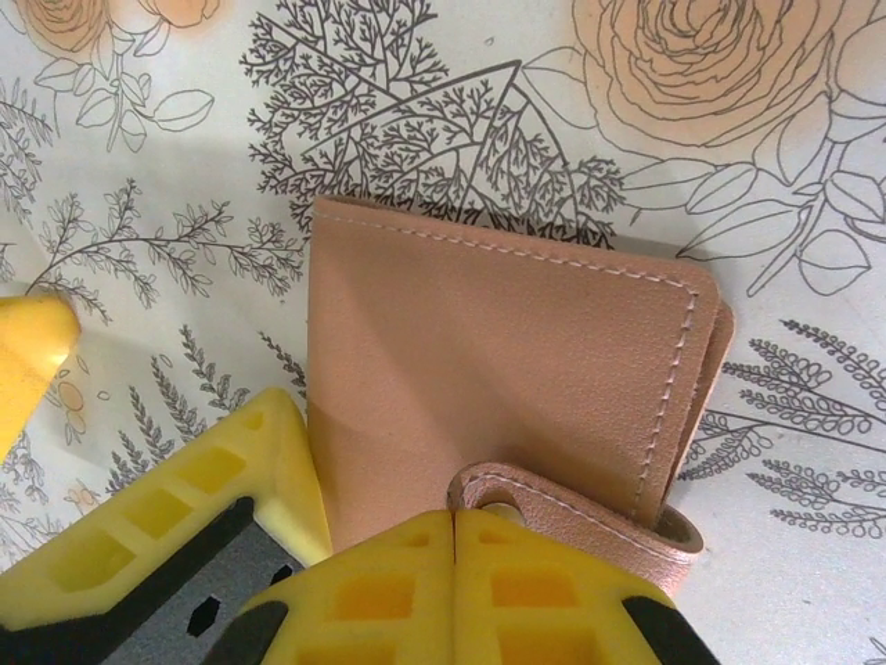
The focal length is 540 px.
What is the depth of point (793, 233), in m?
0.082
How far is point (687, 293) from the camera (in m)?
0.083
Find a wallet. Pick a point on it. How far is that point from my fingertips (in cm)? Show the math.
Where the fingertips would meet: at (453, 538), depth ~ 9.3 cm
Wallet: at (493, 366), depth ~ 9.9 cm
Forward = object depth - fingertip depth = 9.9 - 9.3 = 0.6 cm
Right of the fingertips ~ 0.7 cm
Down from the fingertips ~ -2.9 cm
Total distance = sqrt(forward**2 + right**2 + down**2) = sqrt(0.6**2 + 0.7**2 + (-2.9)**2) = 3.0 cm
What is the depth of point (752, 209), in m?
0.083
